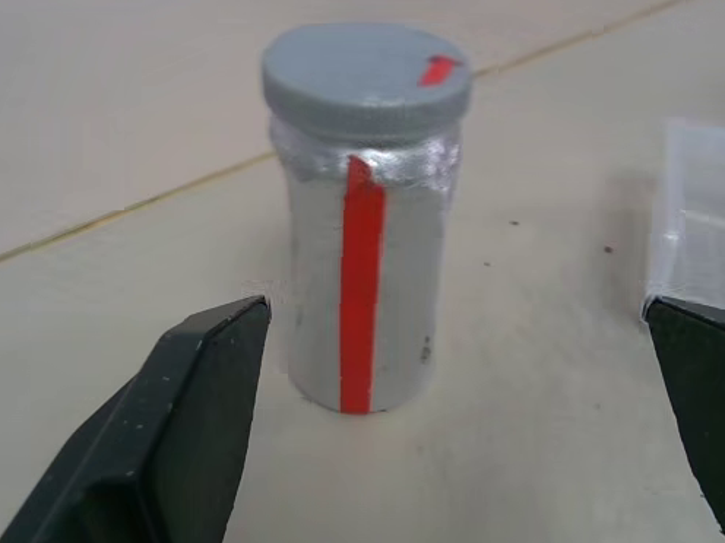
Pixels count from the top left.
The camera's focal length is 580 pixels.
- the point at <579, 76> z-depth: 36.7 cm
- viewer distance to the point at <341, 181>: 12.9 cm
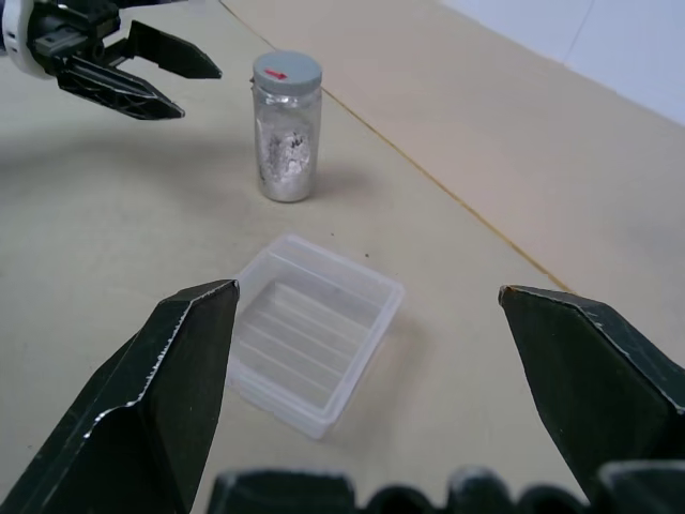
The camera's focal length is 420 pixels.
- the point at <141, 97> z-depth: 29.4 cm
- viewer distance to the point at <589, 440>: 7.2 cm
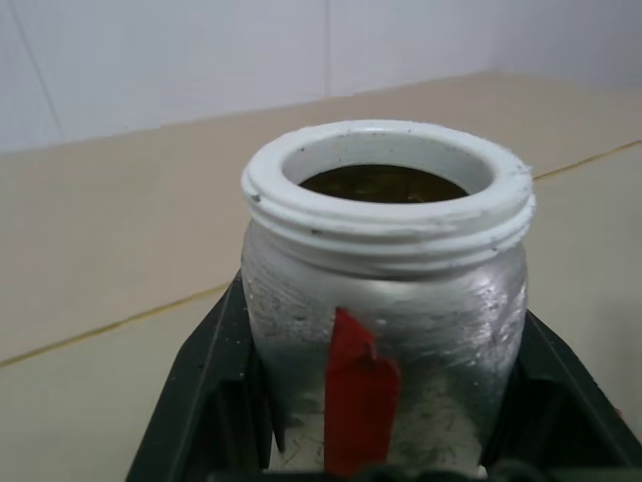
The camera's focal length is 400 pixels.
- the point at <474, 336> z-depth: 5.5 cm
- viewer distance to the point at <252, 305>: 6.2 cm
